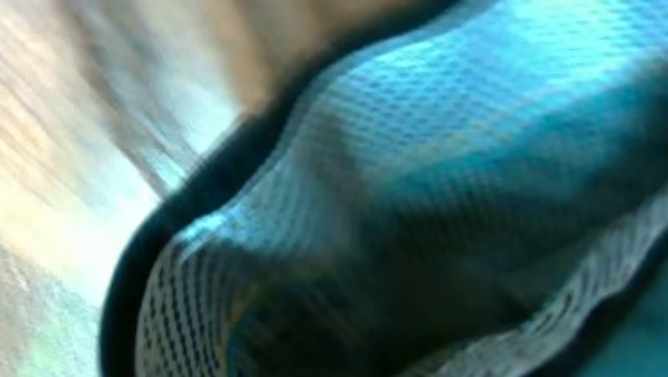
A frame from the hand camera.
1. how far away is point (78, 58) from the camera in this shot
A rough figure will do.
68 mm or so.
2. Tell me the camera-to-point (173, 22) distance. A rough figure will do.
I'd say 66 mm.
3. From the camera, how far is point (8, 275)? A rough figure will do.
That's 94 mm.
